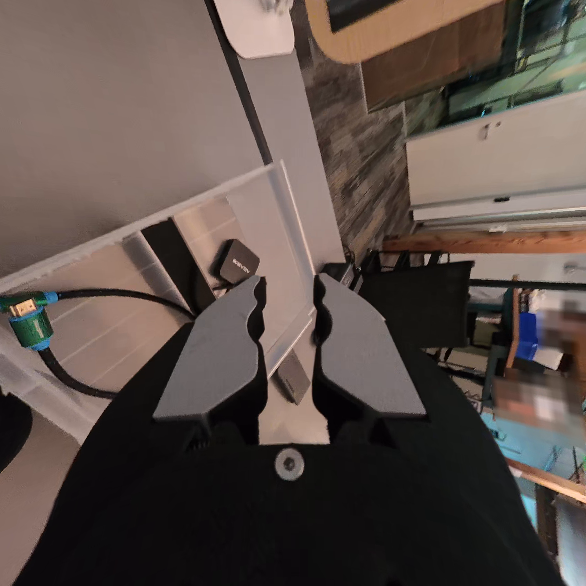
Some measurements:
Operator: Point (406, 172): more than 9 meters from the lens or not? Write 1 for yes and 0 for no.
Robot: 0
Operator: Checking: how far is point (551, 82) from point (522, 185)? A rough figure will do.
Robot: ~2.3 meters
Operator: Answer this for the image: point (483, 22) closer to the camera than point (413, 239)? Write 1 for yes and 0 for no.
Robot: 1
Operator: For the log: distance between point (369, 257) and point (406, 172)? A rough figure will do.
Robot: ~1.9 meters
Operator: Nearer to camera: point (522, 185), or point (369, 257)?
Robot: point (369, 257)
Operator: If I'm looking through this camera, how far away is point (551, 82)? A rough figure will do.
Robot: ~3.8 meters
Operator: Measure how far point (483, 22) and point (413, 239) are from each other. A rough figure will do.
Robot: ~1.7 meters
